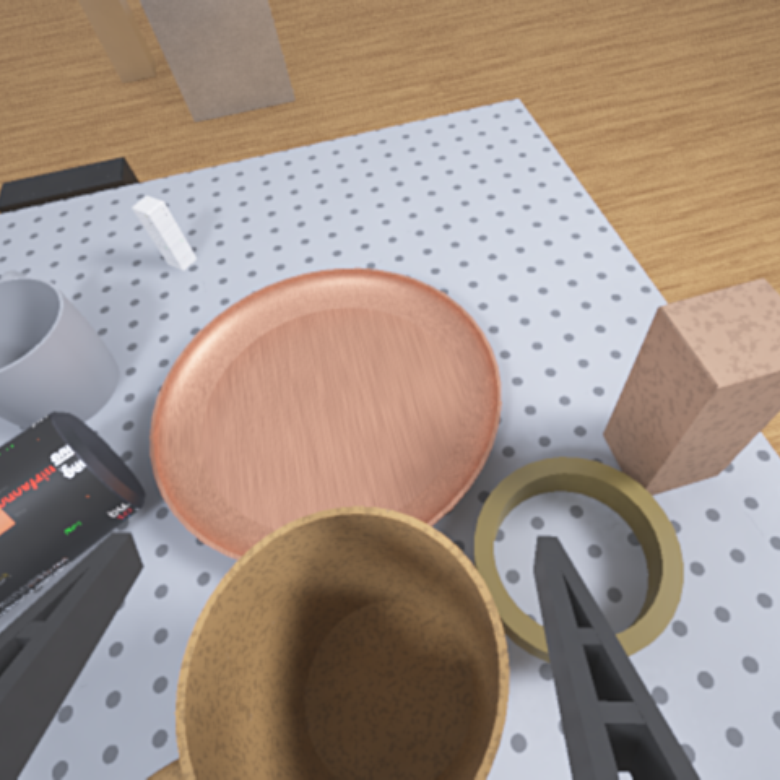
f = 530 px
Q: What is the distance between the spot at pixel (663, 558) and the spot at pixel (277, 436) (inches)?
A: 8.5 inches
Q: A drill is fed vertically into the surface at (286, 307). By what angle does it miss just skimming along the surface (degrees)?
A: 64 deg
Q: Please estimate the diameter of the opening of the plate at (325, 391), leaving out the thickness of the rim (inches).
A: 7.9 inches
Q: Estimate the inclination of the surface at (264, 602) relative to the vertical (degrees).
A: 2 deg
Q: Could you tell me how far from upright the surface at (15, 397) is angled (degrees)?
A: 1 deg
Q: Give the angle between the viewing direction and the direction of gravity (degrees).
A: 34 deg
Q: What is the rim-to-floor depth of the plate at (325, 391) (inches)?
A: 0.6 inches
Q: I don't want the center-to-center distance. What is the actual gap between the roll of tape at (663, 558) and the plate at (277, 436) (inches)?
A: 0.5 inches
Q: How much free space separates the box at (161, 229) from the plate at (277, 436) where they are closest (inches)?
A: 3.1 inches
